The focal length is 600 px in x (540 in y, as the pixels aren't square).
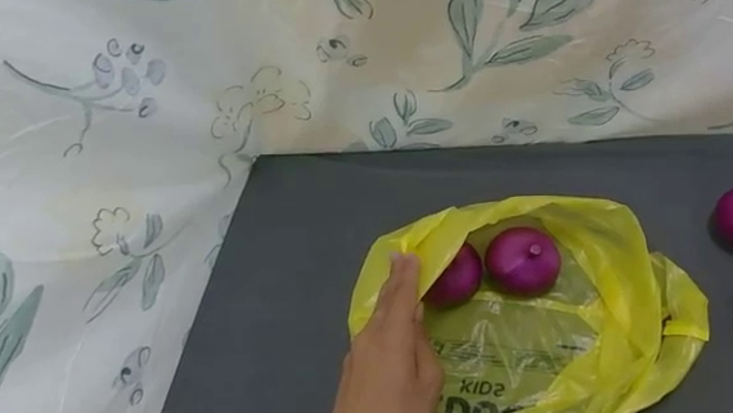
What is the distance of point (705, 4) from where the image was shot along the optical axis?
471 millimetres

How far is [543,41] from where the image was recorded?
1.717 feet

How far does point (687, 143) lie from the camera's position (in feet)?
2.11

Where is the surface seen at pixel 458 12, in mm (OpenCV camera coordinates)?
(83, -197, 537)

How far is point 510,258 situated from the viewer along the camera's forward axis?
22.05 inches

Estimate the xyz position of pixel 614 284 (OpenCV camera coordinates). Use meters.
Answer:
(0.235, 0.085, 0.554)

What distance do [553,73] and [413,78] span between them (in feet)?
0.48

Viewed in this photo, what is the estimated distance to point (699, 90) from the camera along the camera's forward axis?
56.4 centimetres

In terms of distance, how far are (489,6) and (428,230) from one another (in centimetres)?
23.6

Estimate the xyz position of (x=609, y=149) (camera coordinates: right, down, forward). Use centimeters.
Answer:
(28.7, -7.4, 67.9)

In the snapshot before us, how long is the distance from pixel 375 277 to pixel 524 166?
0.29m

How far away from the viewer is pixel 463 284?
1.929 ft

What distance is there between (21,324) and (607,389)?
438 millimetres

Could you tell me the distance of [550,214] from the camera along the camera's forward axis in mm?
620

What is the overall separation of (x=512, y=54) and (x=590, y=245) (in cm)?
23.1

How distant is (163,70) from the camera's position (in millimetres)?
541

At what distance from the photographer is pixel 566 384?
0.53 metres
